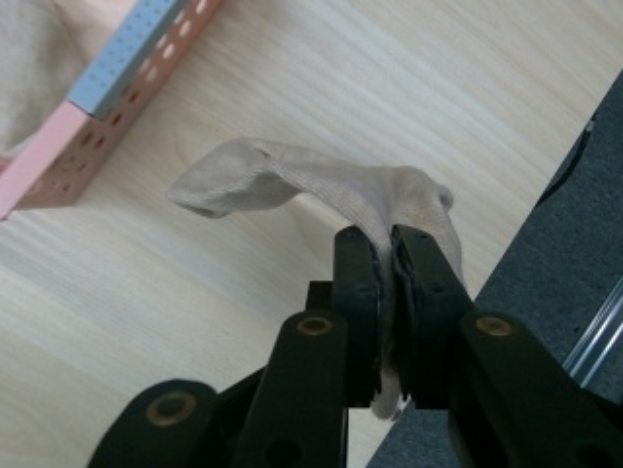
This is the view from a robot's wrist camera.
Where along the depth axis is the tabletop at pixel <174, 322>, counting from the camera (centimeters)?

Approx. 26 centimeters.

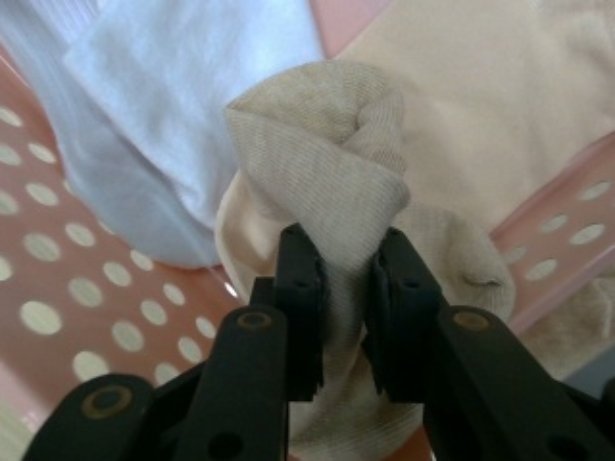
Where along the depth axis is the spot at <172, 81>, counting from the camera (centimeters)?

Approx. 12 centimeters.

